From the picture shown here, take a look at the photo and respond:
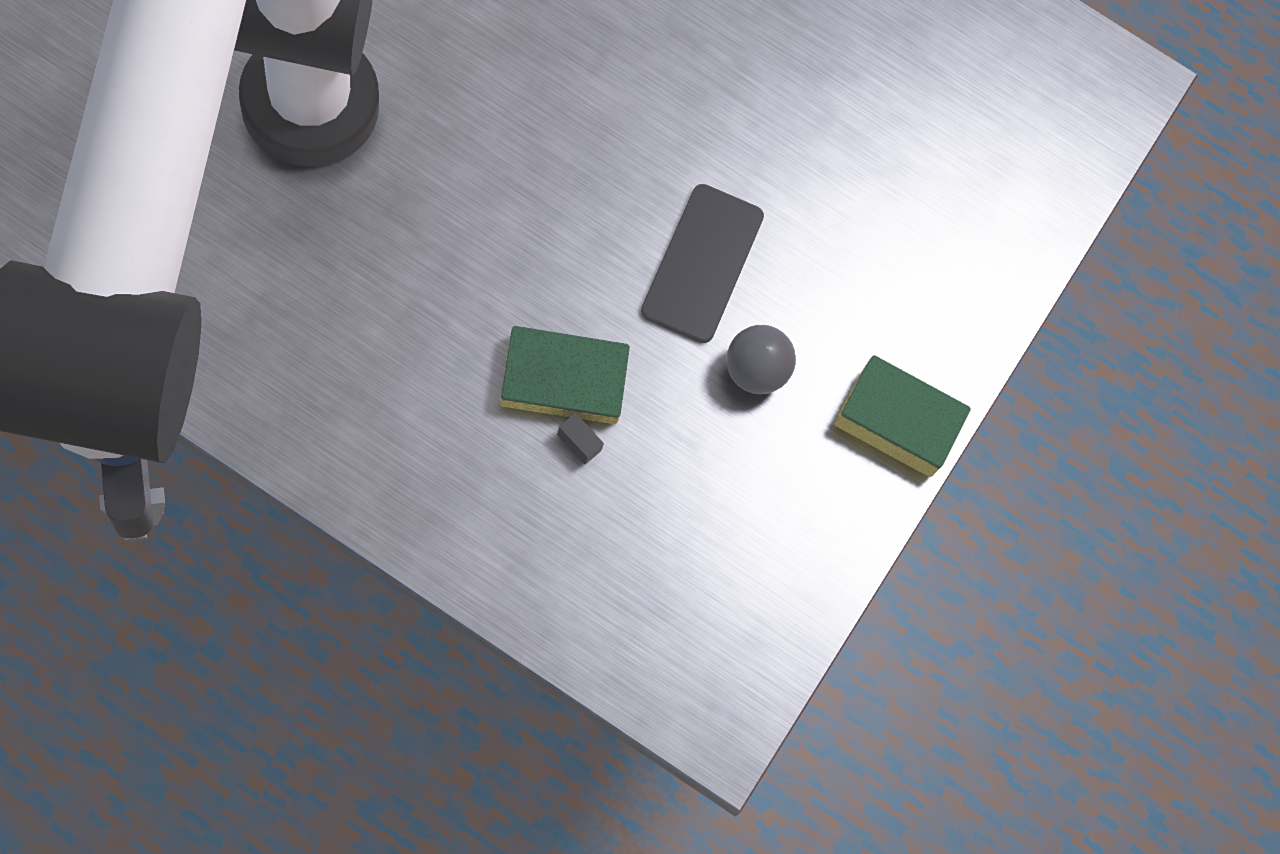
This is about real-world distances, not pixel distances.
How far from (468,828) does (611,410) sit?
0.908 m

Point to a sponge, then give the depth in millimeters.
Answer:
[903, 416], 1848 millimeters

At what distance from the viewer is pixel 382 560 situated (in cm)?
178.3

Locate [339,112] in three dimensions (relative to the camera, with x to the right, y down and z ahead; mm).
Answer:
(-290, -303, 1872)

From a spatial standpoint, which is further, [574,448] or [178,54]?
[574,448]

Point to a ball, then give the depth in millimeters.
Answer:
[761,359], 1819 millimeters

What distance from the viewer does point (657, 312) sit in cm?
188.1

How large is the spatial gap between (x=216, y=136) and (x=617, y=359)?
45.0 centimetres

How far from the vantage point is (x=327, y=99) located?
5.996 feet

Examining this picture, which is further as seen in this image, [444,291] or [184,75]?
[444,291]

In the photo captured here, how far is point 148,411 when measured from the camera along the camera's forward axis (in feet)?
3.683

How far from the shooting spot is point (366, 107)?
6.167 ft

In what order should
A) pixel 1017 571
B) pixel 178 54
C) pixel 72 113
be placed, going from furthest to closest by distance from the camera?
pixel 1017 571 > pixel 72 113 > pixel 178 54

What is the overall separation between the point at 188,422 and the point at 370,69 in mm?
389

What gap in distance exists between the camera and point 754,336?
1.828m

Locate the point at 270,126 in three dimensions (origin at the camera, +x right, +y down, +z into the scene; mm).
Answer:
(-354, -288, 1861)

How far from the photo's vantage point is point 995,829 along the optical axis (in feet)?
8.577

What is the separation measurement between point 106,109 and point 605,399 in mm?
742

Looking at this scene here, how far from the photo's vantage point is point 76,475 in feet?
8.550
